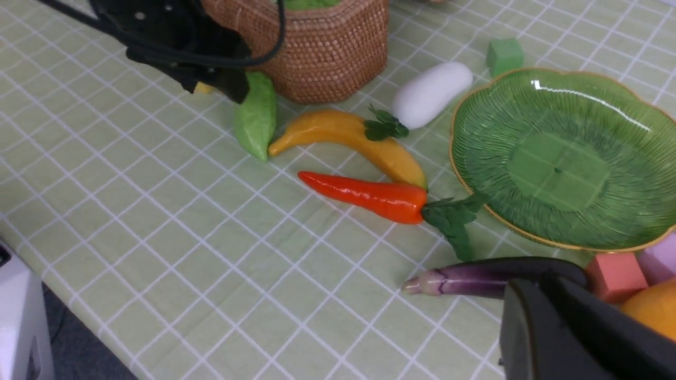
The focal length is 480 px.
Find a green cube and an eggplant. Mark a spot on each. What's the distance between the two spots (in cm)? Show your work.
Green cube: at (505, 51), depth ≈ 61.1 cm
Eggplant: at (479, 277), depth ≈ 43.4 cm
Difference in the image plane ≈ 27.0 cm
Depth difference = 61.1 − 43.4 = 17.7 cm
Total distance = √(difference in the image plane² + depth difference²) = √(27.0² + 17.7²) = 32.3 cm
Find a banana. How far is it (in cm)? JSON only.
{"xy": [325, 125], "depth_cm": 56.0}
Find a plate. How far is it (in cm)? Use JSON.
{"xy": [564, 144], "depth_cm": 56.0}
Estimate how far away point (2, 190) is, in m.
0.56
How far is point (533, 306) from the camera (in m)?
0.09
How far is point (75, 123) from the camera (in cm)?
62.0
